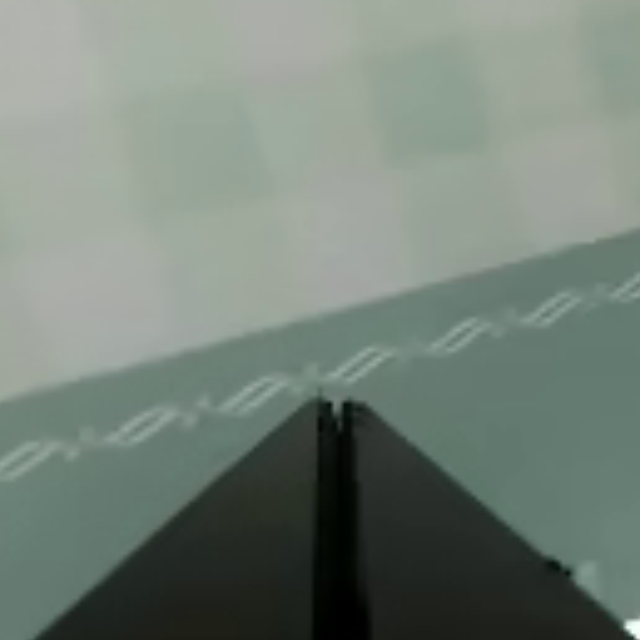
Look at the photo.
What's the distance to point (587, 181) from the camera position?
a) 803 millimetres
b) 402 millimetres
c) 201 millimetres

b

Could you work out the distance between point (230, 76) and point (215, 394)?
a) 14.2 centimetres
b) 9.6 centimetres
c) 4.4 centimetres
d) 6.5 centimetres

b

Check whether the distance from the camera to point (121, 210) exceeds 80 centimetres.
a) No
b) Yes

a

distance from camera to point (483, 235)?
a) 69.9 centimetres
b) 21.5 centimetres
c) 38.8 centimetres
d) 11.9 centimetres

c

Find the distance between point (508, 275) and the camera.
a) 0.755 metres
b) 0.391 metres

b

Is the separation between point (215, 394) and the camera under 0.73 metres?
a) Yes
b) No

a

